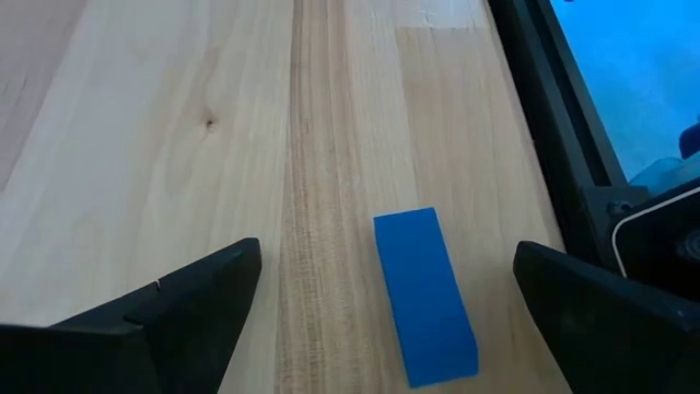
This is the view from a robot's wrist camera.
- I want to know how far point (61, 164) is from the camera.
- 12.5 centimetres
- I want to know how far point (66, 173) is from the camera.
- 12.3 centimetres
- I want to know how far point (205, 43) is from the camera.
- 15.5 centimetres
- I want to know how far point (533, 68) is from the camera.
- 15.2 centimetres
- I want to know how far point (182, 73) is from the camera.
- 14.6 centimetres
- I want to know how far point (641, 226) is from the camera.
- 9.6 centimetres
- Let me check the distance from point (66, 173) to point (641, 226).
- 18.3 centimetres
